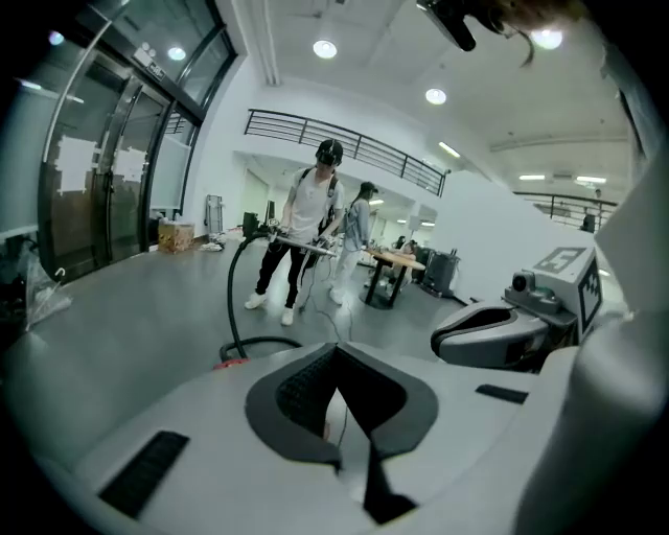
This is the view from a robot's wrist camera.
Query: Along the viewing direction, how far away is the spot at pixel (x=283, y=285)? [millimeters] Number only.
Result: 2194
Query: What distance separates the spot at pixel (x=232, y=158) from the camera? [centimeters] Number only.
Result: 325.3
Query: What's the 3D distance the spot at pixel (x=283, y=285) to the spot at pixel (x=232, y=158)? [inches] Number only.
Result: 151.0
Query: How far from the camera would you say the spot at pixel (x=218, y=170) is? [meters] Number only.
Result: 2.912
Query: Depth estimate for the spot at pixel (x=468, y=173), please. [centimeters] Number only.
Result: 327.5
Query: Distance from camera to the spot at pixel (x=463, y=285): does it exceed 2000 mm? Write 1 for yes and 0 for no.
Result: 1
